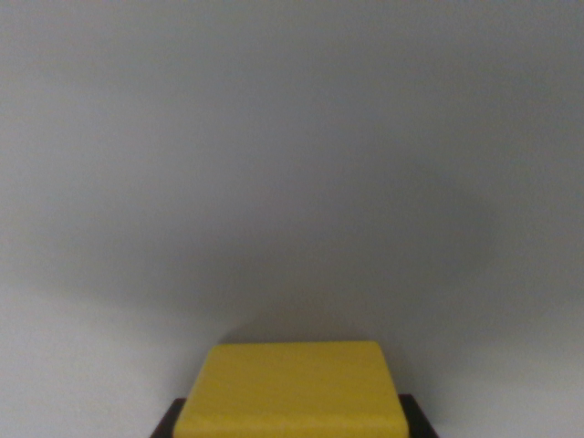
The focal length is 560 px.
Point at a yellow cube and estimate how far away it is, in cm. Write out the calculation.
Position in the image: (295, 390)
Opposite edges: (192, 389), (394, 389)
Size in the image = 394 − 192 = 202 px
Actual size ≈ 4.3 cm
Distance = focal length × actual size ÷ size in the image = 560 × 4.3 ÷ 202 = 11.9 cm
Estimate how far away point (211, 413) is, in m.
0.111
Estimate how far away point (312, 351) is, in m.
0.138
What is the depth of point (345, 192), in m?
0.140
